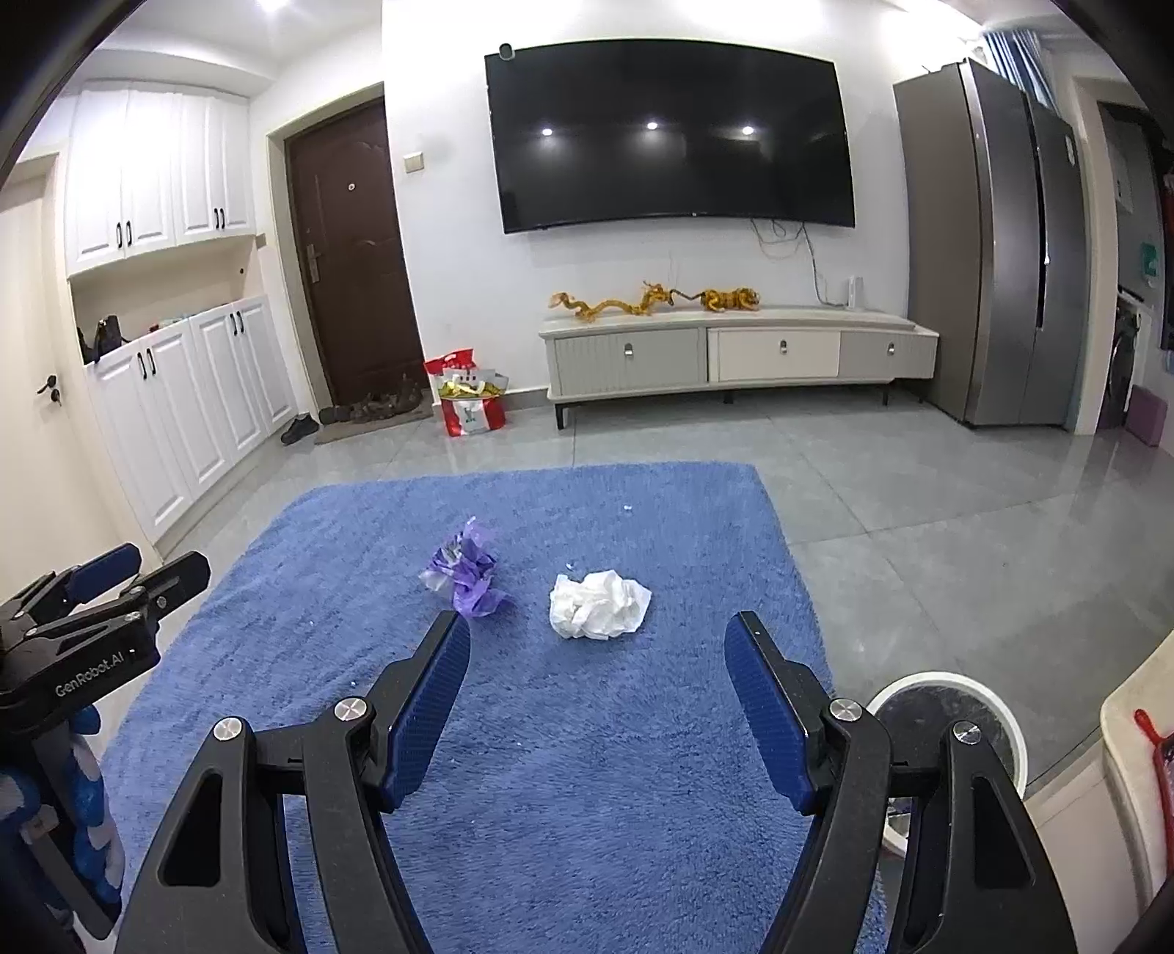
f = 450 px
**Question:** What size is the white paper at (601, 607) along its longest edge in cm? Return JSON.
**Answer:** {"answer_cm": 6.8}

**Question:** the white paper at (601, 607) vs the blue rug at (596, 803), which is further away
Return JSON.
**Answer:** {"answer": "white paper"}

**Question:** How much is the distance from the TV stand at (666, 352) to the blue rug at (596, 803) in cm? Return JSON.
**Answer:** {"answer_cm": 165.0}

